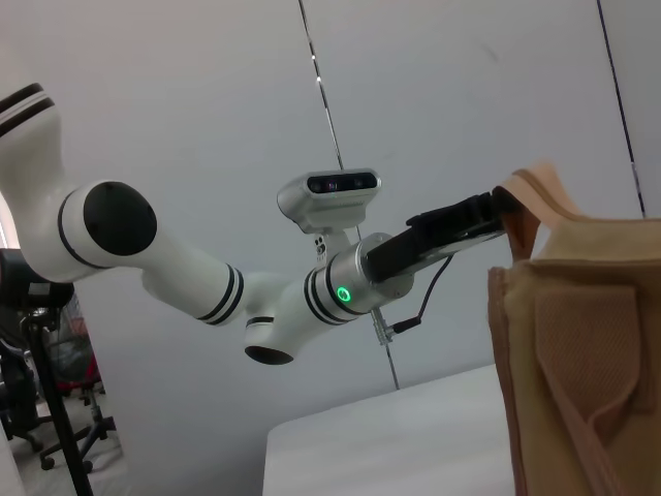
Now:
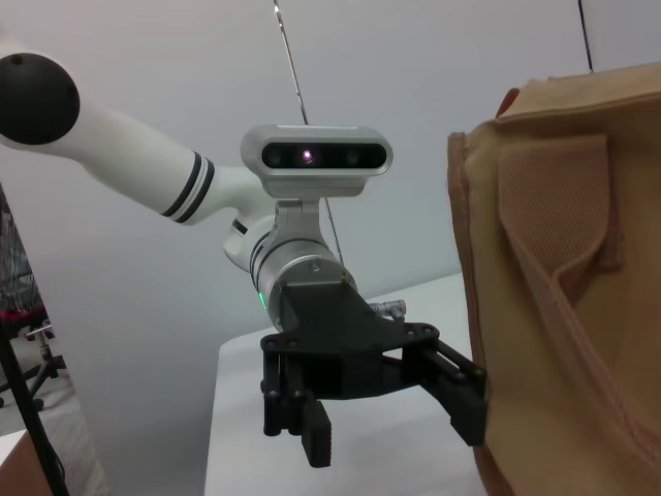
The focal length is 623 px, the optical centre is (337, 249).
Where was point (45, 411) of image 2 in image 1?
[94, 474]
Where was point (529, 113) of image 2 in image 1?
[562, 259]
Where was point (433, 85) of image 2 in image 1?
[476, 179]
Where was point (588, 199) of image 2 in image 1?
[620, 345]
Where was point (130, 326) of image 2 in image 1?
[183, 409]
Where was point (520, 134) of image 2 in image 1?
[554, 278]
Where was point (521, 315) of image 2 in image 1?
[559, 451]
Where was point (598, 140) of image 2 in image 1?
[627, 291]
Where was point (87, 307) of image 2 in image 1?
[143, 390]
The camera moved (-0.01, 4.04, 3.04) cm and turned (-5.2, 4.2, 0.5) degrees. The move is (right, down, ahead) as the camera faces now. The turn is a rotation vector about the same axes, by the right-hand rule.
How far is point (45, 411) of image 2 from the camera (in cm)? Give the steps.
In image 1: (94, 474)
Lens distortion: small
Without the rotation = (94, 474) rotated by (5.2, -4.2, -0.5) degrees = (49, 420)
Parallax in y = 420 - 411 = 9 px, too small to triangulate
Depth ~ 276.3 cm
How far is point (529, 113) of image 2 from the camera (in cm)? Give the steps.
In image 1: (562, 259)
Lens distortion: small
Without the rotation = (562, 259) rotated by (5.2, -4.2, -0.5) degrees = (512, 201)
Parallax in y = 201 - 113 = 88 px
Pixels from centre = 201 - 249 = -48 px
Depth = (focal length * move down - pixels from centre * move ahead) / parallax = (623 * 4.04 - (-48) * 3.04) / 88 = (2516.92 - (-145.92)) / 88 = 2662.84 / 88 = 30.3 cm
